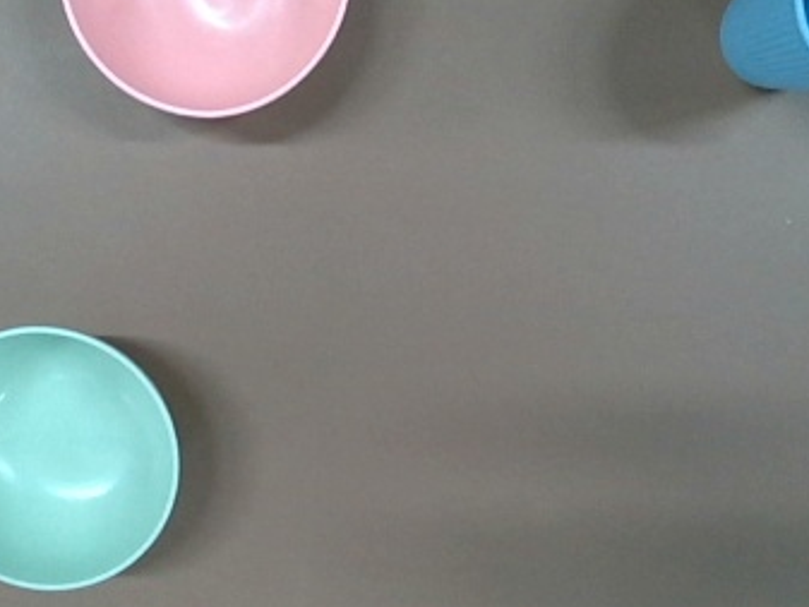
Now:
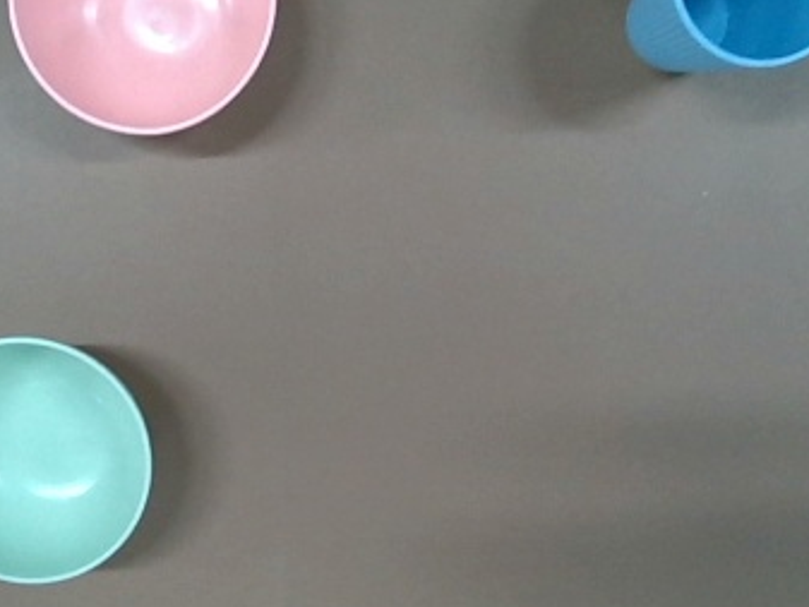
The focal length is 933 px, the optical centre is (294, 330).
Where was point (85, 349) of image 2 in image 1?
[113, 342]
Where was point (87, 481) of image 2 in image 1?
[106, 482]
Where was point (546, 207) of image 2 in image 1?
[618, 224]
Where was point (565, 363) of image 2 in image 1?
[624, 391]
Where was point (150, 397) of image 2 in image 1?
[179, 396]
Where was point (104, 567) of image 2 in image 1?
[119, 576]
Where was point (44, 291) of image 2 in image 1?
[73, 276]
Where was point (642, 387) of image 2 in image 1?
[703, 422]
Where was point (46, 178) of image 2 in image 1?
[84, 155]
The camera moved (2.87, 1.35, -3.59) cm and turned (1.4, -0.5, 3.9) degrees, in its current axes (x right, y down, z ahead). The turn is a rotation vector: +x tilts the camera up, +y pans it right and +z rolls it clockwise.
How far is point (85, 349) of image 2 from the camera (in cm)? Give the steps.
Match in image 1: (113, 342)
Lens distortion: small
Corrected for the turn = (113, 342) rotated by (-1.4, 0.5, -3.9) degrees = (123, 377)
Disparity in x = 123 - 85 = 38 px
Pixels from centre = 123 - 294 = -171 px
Depth = (focal length * move right - pixels from centre * move ahead) / disparity = (933 * 2.87 - (-171) * (-3.59)) / 38 = (2677.71 - 613.89) / 38 = 2063.82 / 38 = 54.3 cm
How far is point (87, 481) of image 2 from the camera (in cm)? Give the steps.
Match in image 1: (106, 482)
Lens distortion: small
Corrected for the turn = (106, 482) rotated by (-1.4, 0.5, -3.9) degrees = (125, 517)
Disparity in x = 125 - 87 = 38 px
Pixels from centre = 125 - 294 = -169 px
Depth = (focal length * move right - pixels from centre * move ahead) / disparity = (933 * 2.87 - (-169) * (-3.59)) / 38 = (2677.71 - 606.71) / 38 = 2071 / 38 = 54.5 cm
